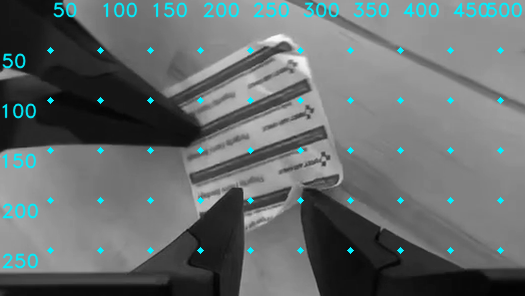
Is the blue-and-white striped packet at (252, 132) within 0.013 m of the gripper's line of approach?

No.

